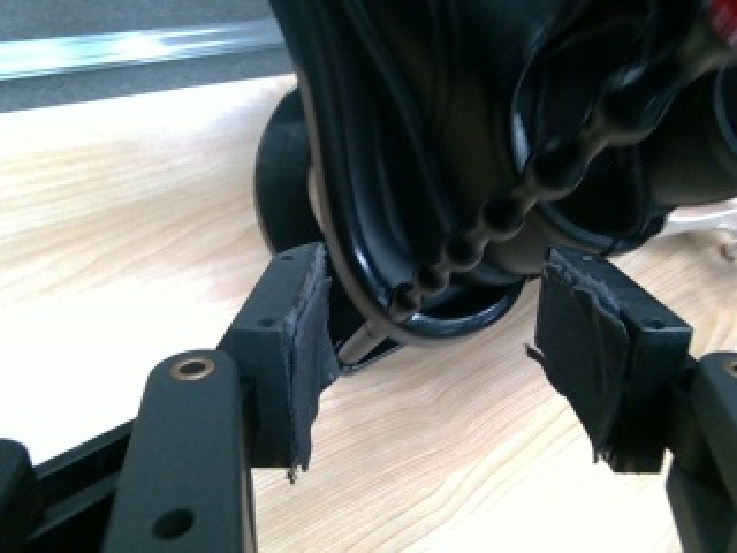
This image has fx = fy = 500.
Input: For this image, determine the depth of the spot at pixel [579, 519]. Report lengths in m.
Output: Roughly 0.351m
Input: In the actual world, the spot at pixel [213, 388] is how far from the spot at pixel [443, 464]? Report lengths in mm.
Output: Roughly 300mm
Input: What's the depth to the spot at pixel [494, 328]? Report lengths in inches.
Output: Roughly 15.4in
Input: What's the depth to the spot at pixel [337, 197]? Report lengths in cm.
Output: Roughly 23.5cm
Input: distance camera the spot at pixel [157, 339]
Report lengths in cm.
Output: Roughly 31.2cm
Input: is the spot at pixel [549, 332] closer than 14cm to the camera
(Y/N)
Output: Y
